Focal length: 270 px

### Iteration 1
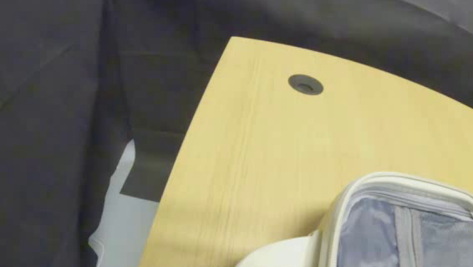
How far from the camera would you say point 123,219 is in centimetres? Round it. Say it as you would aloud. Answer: ninety-nine centimetres
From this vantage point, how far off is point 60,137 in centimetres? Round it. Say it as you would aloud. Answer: sixty-four centimetres
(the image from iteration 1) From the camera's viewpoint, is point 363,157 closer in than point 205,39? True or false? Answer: true
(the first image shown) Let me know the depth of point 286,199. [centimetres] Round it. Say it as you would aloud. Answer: twenty-eight centimetres

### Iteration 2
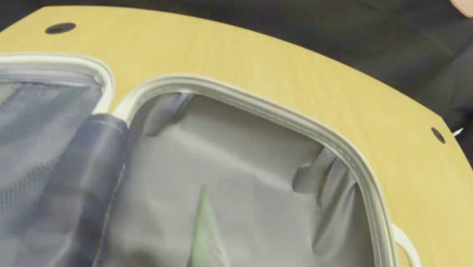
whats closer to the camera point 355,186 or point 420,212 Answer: point 355,186

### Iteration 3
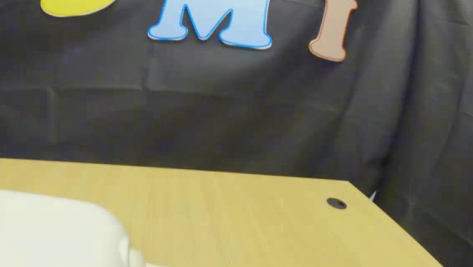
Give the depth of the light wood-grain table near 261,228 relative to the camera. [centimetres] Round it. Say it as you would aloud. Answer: fifty-two centimetres
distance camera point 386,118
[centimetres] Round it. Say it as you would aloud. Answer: ninety-seven centimetres
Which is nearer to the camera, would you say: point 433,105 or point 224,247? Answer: point 224,247
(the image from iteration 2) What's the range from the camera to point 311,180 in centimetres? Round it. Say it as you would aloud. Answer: twenty-eight centimetres
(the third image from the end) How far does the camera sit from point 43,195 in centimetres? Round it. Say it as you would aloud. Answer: fifty-seven centimetres
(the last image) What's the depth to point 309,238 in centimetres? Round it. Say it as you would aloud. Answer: fifty centimetres
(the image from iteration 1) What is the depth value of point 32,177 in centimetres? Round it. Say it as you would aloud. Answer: fifty-two centimetres
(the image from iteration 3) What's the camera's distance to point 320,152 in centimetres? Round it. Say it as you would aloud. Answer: one hundred four centimetres
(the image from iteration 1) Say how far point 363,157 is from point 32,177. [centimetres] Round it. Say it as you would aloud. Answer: seventy-one centimetres
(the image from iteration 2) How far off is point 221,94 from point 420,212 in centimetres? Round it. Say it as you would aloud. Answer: thirty-nine centimetres
